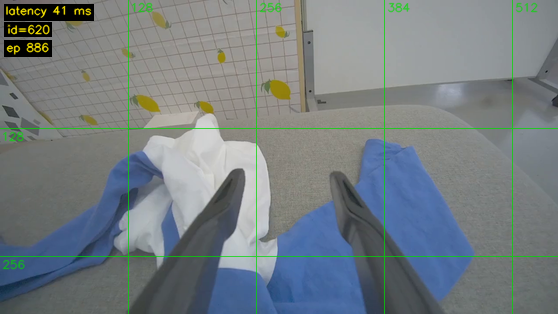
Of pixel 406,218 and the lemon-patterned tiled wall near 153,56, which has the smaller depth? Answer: Pretty sure it's pixel 406,218.
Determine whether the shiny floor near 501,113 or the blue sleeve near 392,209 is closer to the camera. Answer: Should be the blue sleeve.
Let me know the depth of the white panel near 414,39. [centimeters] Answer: Close to 87 centimeters.
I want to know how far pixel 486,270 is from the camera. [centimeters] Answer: The depth is 18 centimeters.
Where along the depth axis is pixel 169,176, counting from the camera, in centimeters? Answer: Somewhere near 22 centimeters.
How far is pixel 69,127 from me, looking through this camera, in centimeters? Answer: 106 centimeters, roughly.
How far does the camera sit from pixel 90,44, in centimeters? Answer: 79 centimeters, roughly.
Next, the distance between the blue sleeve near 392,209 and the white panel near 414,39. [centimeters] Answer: Roughly 94 centimeters in a straight line.
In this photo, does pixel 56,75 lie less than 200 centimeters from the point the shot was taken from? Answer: Yep.
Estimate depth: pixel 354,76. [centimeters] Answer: 98 centimeters.
